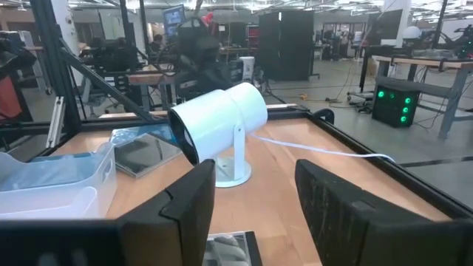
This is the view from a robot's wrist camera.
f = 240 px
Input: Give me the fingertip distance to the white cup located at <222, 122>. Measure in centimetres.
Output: approximately 27.8 centimeters
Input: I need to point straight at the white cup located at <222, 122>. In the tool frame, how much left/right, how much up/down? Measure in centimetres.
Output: left by 3.4 centimeters, down by 6.2 centimeters
